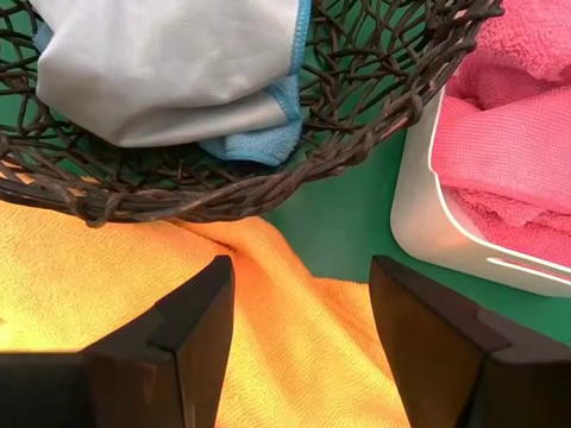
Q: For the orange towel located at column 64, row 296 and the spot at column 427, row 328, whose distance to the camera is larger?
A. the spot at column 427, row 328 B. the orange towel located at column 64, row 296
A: B
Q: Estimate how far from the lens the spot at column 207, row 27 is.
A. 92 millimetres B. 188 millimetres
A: B
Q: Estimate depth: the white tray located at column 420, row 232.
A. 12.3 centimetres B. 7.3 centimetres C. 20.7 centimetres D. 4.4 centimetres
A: C
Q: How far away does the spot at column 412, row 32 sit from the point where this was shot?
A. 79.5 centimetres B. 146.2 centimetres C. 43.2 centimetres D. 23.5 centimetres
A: D
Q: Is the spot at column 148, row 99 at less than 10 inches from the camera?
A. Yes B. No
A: A
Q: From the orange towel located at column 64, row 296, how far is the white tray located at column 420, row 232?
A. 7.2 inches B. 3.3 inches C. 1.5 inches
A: A
